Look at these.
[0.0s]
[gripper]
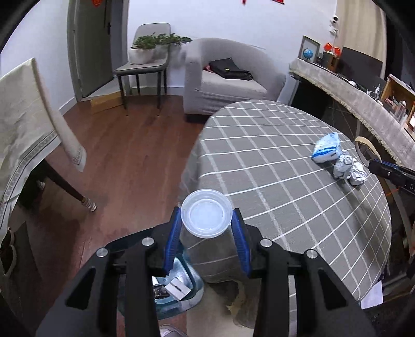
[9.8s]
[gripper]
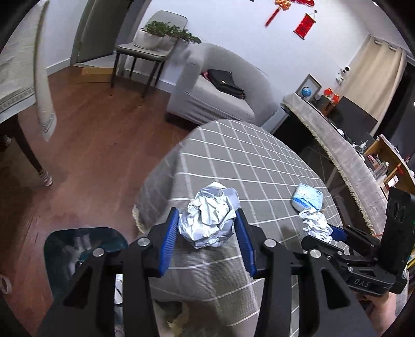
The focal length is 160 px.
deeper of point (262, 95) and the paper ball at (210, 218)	point (262, 95)
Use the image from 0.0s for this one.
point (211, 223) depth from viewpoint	12 cm
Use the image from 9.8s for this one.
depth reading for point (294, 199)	24 cm
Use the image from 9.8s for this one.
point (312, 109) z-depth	110 cm
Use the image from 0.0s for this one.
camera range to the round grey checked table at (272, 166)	21 cm
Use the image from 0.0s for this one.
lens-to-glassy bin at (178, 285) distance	46 cm
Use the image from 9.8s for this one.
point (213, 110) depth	101 cm
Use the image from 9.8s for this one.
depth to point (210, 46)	101 cm
